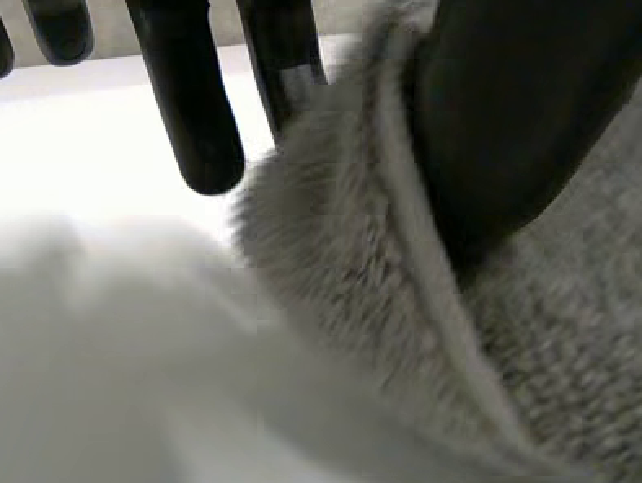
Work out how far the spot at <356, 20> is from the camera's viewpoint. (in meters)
0.710 m
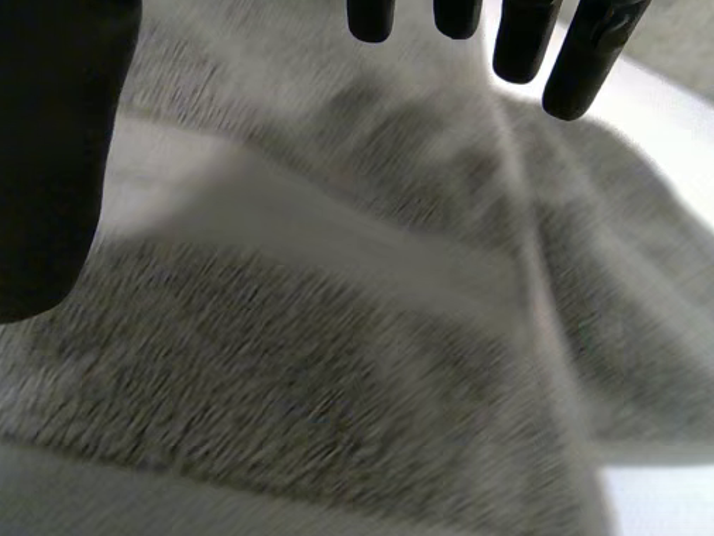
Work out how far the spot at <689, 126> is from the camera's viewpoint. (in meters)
0.497 m
